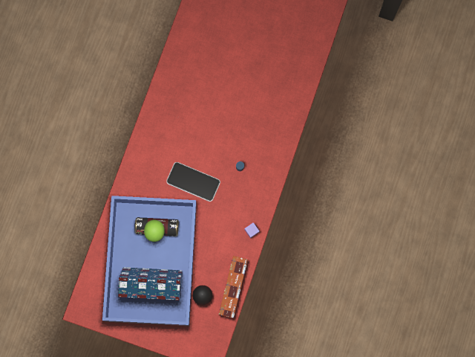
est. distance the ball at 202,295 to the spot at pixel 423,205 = 1.2 m
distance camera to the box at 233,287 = 3.3 m
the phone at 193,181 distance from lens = 3.4 m
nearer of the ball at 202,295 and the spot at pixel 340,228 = the ball at 202,295
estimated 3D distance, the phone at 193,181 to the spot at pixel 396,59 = 1.2 m
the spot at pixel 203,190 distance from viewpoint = 3.4 m
